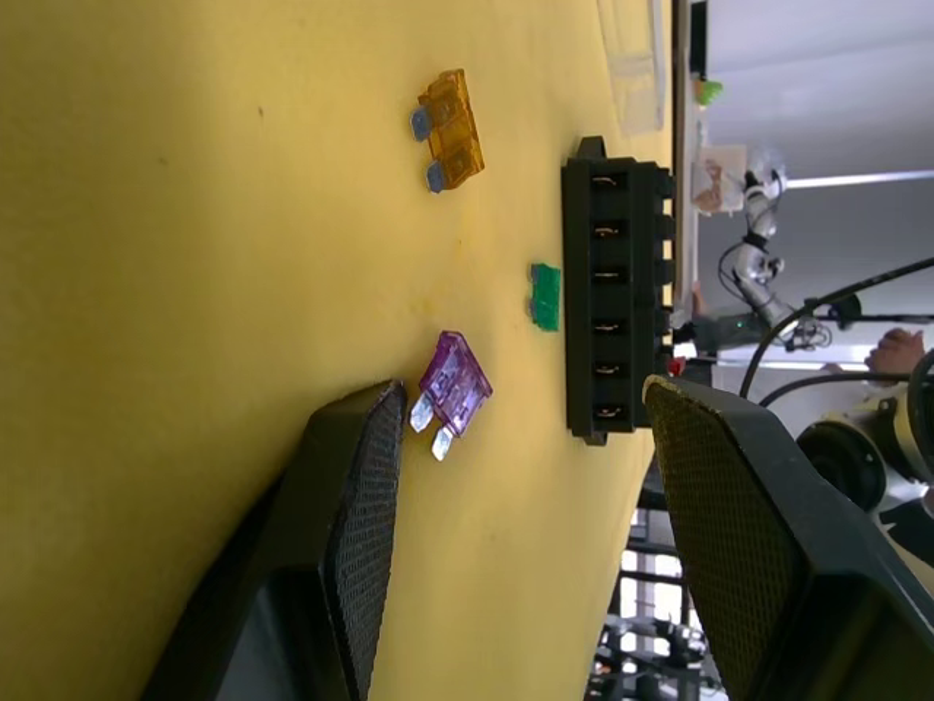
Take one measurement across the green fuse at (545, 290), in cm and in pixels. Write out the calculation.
True size ≈ 1.8 cm
Edge pixels: (545, 265), (545, 329)
Size in pixels = 329 - 265 = 64 px
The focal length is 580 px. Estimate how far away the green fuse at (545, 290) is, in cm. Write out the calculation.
Depth = focal length * true size / size in pixels = 580 * 1.8 / 64 = 16.3 cm
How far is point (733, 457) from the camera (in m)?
0.067
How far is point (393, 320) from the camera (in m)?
0.097
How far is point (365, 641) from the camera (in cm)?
6.7
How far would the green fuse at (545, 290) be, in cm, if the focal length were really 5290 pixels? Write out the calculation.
Depth = focal length * true size / size in pixels = 5290 * 1.8 / 64 = 148.8 cm
